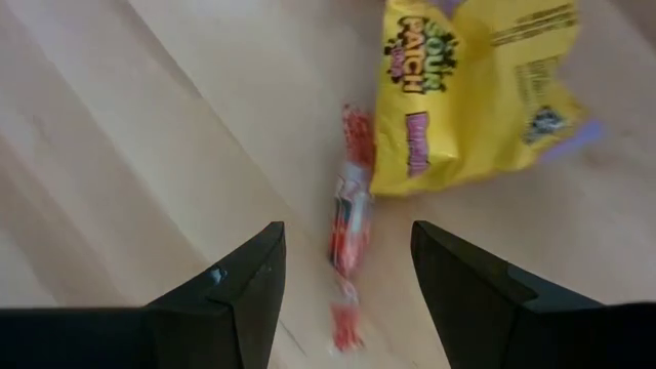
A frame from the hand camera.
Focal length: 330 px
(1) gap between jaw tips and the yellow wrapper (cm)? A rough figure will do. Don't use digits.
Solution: five centimetres
